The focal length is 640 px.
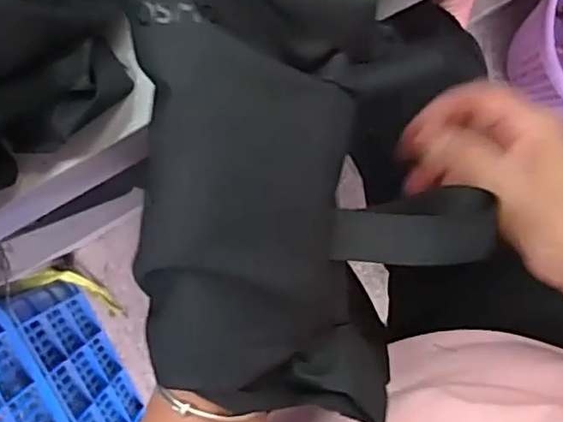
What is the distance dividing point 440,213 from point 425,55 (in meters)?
0.076

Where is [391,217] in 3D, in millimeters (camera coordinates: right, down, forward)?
(53, 4, 309)

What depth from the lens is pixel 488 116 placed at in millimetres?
380

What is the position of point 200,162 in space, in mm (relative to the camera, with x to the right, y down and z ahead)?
(-32, -19, 258)

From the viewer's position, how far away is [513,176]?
360mm

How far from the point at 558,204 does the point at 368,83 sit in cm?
13.6

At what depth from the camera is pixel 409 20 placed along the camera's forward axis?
1.649 ft

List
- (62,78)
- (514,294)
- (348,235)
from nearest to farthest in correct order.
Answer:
(348,235) → (62,78) → (514,294)

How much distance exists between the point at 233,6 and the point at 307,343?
0.155 meters

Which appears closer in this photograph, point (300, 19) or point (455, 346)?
point (300, 19)

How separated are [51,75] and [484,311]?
0.364 m

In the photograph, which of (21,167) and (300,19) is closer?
(300,19)

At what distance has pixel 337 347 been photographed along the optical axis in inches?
12.60

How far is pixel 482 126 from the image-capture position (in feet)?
1.254

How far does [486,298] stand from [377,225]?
245 millimetres

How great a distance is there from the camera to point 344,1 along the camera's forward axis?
25.8 centimetres

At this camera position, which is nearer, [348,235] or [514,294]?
[348,235]

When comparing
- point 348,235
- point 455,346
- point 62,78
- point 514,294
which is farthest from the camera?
point 514,294

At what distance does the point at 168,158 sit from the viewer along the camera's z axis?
25.9 cm

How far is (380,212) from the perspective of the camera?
12.17 inches

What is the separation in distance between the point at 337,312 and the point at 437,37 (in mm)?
292

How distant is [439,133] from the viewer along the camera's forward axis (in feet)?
1.285

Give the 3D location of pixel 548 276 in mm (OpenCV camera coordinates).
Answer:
(155, 39, 371)
